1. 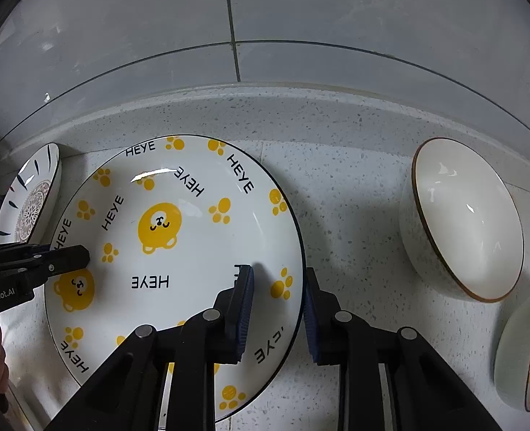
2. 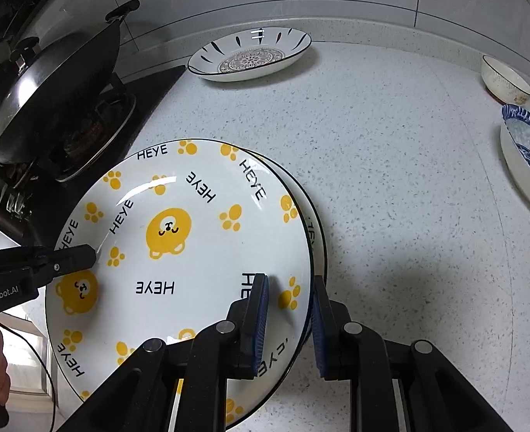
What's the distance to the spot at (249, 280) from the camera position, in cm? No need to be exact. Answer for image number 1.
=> 10 centimeters
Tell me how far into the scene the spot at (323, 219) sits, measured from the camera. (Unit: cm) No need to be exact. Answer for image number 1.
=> 15 centimeters
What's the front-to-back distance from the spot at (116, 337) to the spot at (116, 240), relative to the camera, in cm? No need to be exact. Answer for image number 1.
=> 3 centimeters
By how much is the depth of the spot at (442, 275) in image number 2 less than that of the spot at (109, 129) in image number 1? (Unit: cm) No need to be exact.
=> 6 centimeters
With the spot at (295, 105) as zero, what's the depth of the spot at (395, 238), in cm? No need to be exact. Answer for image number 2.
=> -9 centimeters
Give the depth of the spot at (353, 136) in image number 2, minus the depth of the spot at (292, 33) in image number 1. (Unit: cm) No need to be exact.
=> 9 centimeters
